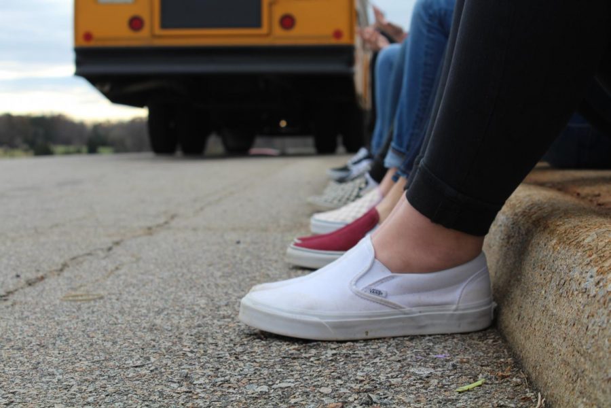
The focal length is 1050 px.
Operator: What's the end-to-end length of the white slip-on shoe at x=373, y=301? Give it in inches. Tell me briefly.
Robot: From one end to the other, the white slip-on shoe at x=373, y=301 is roughly 11 in.
Operator: I'm wondering whether the white slip-on shoe at x=373, y=301 is less wide than 2 in. Yes or no?
Robot: No.
Operator: Length of the white rubber sole at x=366, y=322 (longest side)? Give it in inches. Tell me briefly.
Robot: Lengthwise, the white rubber sole at x=366, y=322 comes in at around 10 in.
Operator: How far into the scene is the rolled up jean cuff at x=449, y=204, counting from the camera? Give it in inches. Tell me briefly.
Robot: The rolled up jean cuff at x=449, y=204 is at a depth of 41 in.
